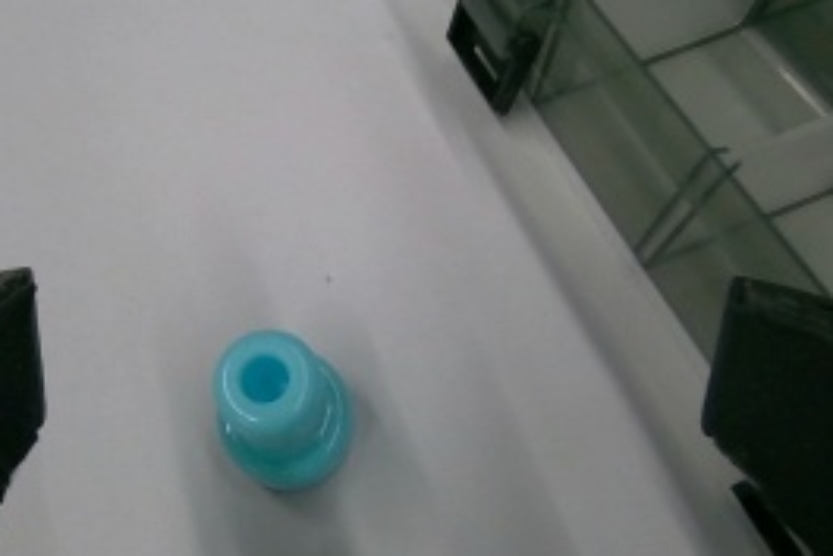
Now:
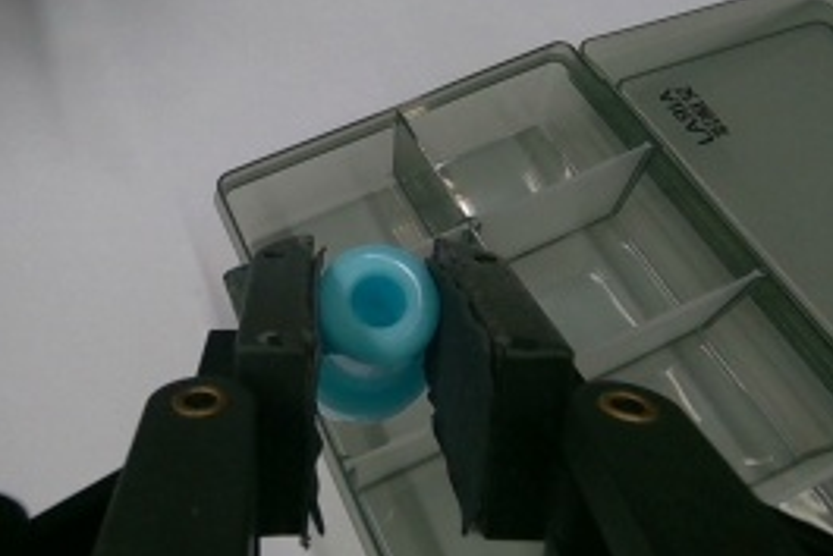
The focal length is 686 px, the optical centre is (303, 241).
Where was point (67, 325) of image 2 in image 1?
[216, 71]
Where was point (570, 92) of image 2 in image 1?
out of view
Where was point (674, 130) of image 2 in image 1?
out of view
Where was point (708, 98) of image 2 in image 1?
out of view
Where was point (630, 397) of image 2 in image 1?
on the gripper
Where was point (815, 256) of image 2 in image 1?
out of view
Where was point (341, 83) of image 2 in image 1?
out of view
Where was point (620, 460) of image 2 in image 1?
on the gripper
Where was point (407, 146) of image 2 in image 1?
out of view
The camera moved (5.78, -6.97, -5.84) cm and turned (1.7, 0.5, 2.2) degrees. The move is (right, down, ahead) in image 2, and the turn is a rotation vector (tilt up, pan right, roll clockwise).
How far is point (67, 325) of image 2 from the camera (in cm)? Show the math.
In image 1: (216, 71)
Lens distortion: small
With the camera's turn undone = (216, 71) rotated by (-1.7, -0.5, -2.2) degrees = (204, 96)
Disparity in y = 96 - 325 = -229 px
Pixels from centre = 96 - 241 = -145 px
Depth = (focal length × move down - pixels from centre × move ahead) / disparity = (686 × (-6.97) - (-145) × (-5.84)) / (-229) = (-4781.42 - 846.8) / (-229) = -5628.22 / (-229) = 24.6 cm
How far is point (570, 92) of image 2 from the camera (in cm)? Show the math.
In image 1: out of view, so can't triangulate
Estimated depth ≈ 24.3 cm
